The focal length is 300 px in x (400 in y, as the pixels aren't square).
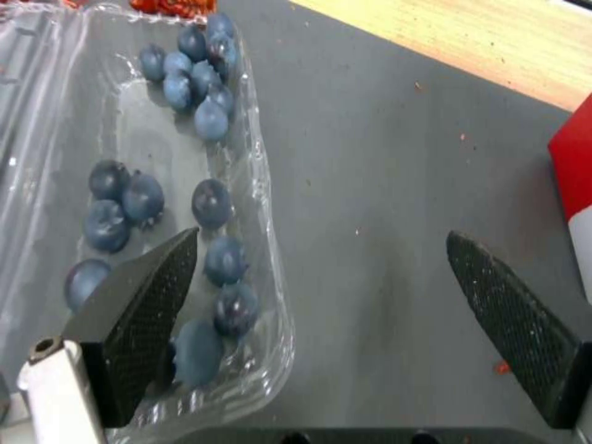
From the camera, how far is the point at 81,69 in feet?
0.690

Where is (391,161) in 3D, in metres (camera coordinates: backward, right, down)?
(-0.210, 0.067, -0.033)

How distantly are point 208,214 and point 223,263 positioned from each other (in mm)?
25

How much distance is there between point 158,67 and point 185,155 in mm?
64

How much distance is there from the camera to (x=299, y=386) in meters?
0.133

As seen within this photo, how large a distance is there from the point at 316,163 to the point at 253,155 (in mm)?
41

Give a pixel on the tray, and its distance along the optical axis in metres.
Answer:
(185, 155), 0.186 metres

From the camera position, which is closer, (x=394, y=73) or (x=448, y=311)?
(x=448, y=311)

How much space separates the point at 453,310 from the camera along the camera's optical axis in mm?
161

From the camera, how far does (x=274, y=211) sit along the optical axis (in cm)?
17.6

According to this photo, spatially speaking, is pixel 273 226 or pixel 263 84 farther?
pixel 263 84

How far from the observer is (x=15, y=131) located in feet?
0.579

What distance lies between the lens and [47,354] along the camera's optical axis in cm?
6.4

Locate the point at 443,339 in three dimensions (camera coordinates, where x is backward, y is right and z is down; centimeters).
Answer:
(-15.3, 7.5, 4.4)

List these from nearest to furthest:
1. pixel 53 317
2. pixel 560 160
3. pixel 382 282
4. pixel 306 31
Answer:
pixel 53 317
pixel 382 282
pixel 560 160
pixel 306 31

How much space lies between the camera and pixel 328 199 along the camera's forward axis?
7.30 inches

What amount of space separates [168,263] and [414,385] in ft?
0.381

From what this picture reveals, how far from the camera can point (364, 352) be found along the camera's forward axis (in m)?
0.144
